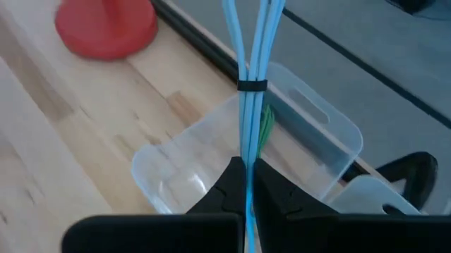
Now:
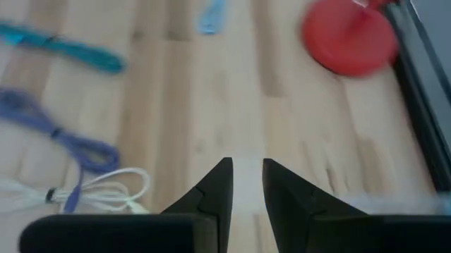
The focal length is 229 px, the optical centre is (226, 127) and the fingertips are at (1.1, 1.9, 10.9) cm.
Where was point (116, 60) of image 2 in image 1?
out of view
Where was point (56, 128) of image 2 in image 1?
out of view
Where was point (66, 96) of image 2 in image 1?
out of view
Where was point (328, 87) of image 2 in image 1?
[118, 73]
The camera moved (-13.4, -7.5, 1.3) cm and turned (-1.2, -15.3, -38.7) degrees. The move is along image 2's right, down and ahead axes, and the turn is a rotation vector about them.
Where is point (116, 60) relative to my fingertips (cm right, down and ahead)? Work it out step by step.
Match in image 1: out of view, so can't triangulate
Depth by eye: about 28.6 cm
Right of the camera = (x - centre x) * depth / focal length = (116 - 226) * 28.6 / 229 = -13.7 cm
Down from the camera = (y - centre y) * depth / focal length = (60 - 127) * 28.6 / 229 = -8.4 cm
Offset = (right, down, depth) - fingertips = (-13.7, -8.4, 28.6) - (1.1, 1.9, 10.9) = (-14.8, -10.3, 17.7) cm
Is that point where the fingertips would close? no
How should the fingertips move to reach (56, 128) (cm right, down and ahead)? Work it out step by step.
Match in image 1: out of view, so can't triangulate
Depth by eye: about 24.5 cm
Right of the camera: about -18.4 cm
Down from the camera: about 0.1 cm
Offset = (right, down, depth) - fingertips = (-18.4, 0.1, 24.5) - (1.1, 1.9, 10.9) = (-19.5, -1.8, 13.6) cm
Is that point where the fingertips would close? no
